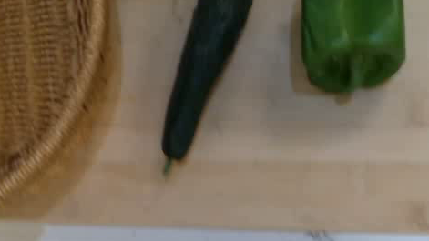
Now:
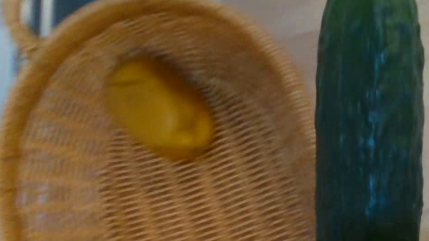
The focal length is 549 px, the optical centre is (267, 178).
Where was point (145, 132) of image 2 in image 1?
out of view
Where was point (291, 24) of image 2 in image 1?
out of view
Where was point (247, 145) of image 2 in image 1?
out of view
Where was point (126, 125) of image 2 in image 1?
out of view
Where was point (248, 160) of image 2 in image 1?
out of view
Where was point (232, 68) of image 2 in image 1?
out of view
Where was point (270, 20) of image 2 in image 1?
out of view
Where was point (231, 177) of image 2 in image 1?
out of view
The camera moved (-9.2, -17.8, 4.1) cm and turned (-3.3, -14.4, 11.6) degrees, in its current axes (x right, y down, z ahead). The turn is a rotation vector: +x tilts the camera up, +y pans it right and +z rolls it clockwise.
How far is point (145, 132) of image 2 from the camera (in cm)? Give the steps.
Match in image 1: out of view, so can't triangulate
Depth ≈ 39.6 cm
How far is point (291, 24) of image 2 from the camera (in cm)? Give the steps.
Match in image 1: out of view, so can't triangulate
Depth ≈ 42.0 cm
